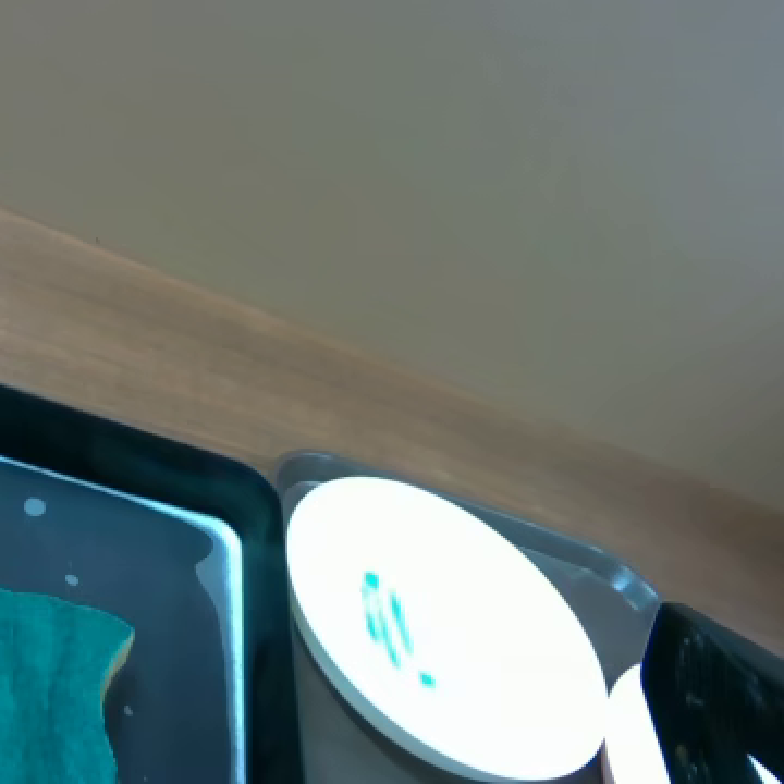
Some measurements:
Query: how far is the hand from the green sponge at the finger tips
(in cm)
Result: Roughly 17.1 centimeters
